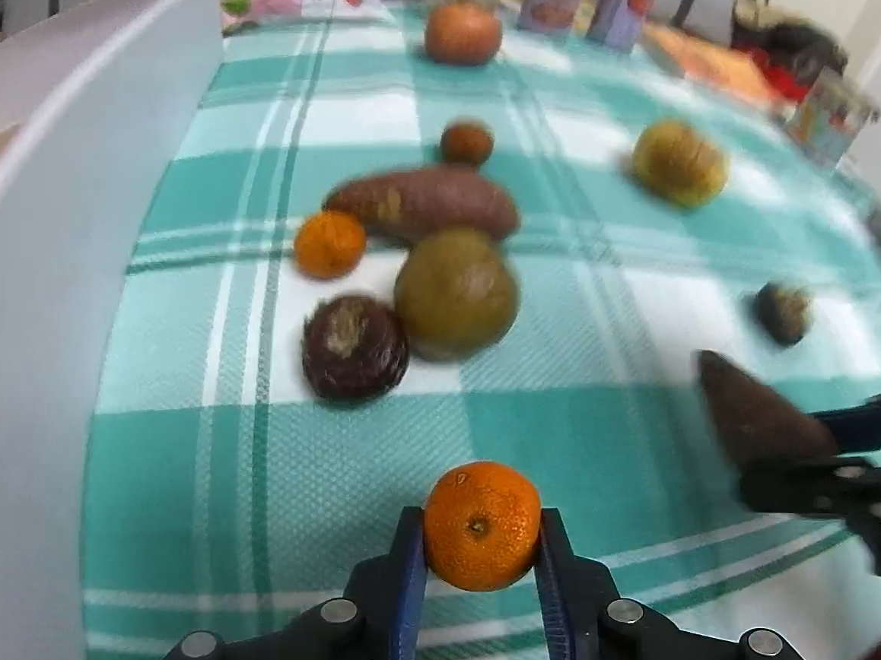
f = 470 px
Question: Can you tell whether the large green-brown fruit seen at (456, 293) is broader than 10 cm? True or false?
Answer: false

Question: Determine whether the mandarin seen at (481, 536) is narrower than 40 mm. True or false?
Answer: true

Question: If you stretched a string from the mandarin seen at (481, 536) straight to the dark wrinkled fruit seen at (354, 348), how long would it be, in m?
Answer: around 0.087 m

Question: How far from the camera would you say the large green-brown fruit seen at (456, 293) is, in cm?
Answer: around 16.2 cm

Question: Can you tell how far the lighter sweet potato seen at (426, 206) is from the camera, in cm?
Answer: around 19.3 cm

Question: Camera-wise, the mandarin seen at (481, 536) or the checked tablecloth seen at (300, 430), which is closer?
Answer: the mandarin

